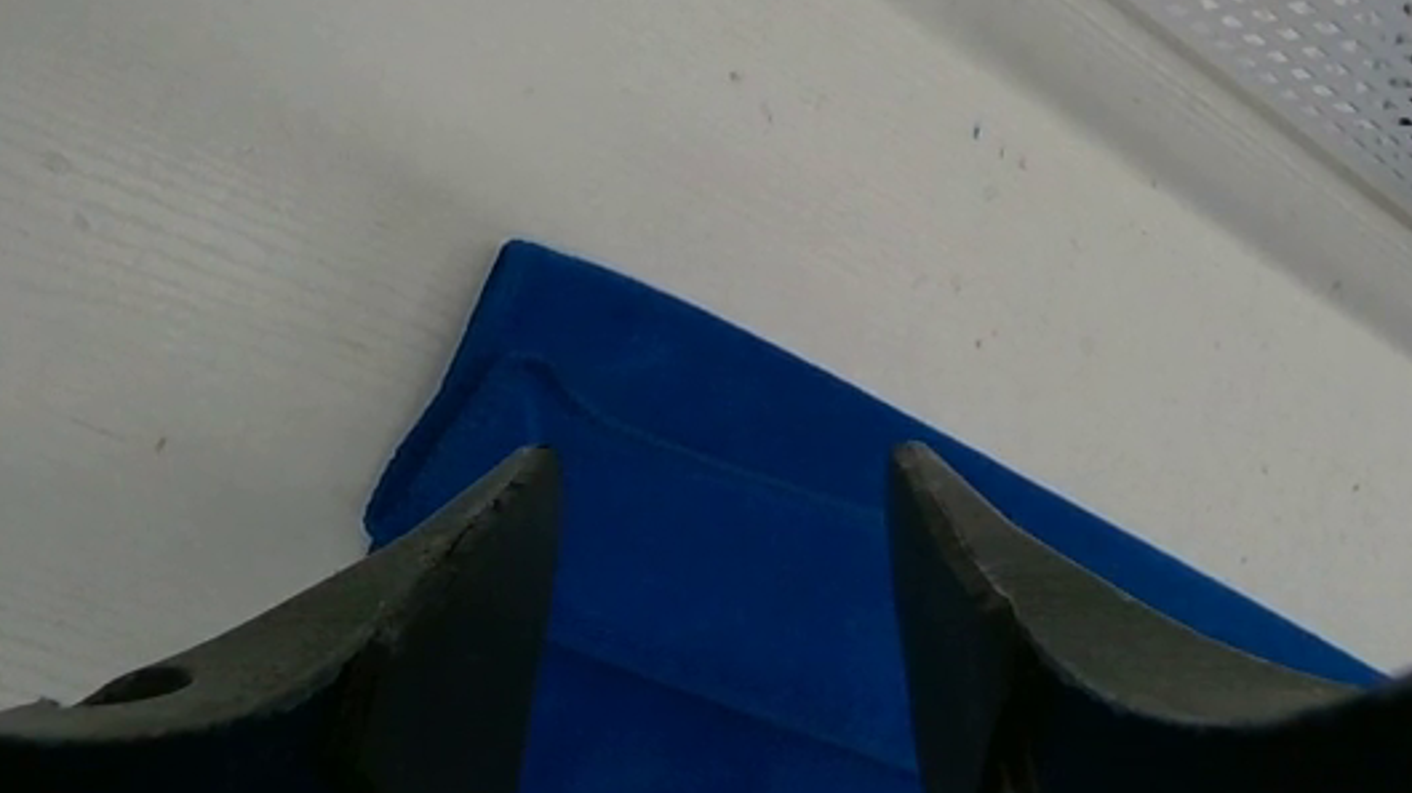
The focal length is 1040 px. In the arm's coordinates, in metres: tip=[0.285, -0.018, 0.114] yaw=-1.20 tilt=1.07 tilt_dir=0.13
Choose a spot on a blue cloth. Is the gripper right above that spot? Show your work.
Blue cloth: at (722, 743)
Going straight down, the gripper lands at: (560, 464)
Offset right in the picture ~ 0.040 m
Offset up in the picture ~ -0.065 m
Picture right, in the arm's axes = (cos(yaw), sin(yaw)) = (cos(-1.20), sin(-1.20)) = (0.362, -0.932)
Picture up, in the arm's axes = (-sin(yaw), cos(yaw)) = (0.932, 0.362)
Move = offset right * picture right + offset up * picture up = 0.040 * (0.362, -0.932) + (-0.065) * (0.932, 0.362) = (-0.046, -0.061) m
Target = tip + move = (0.285, -0.018) + (-0.046, -0.061) = (0.239, -0.079) m
Distance to move = sqrt((-0.046)**2 + (-0.061)**2) = 0.076 m
Lined up (within 0.02 m)? 0.076 >= 0.02, so no
